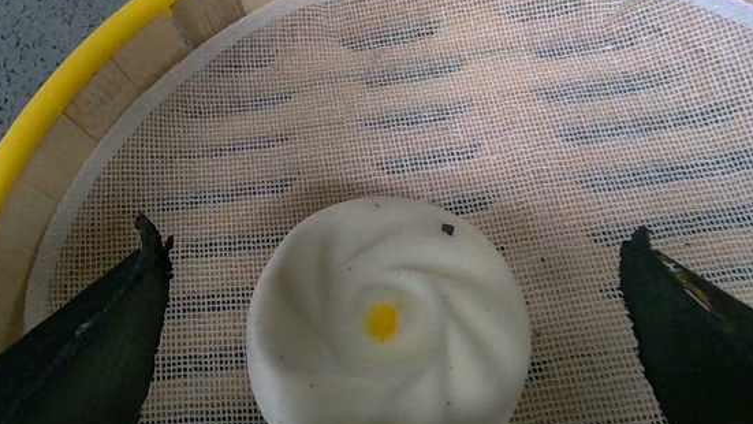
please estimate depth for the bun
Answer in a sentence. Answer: I'd estimate 95 mm.
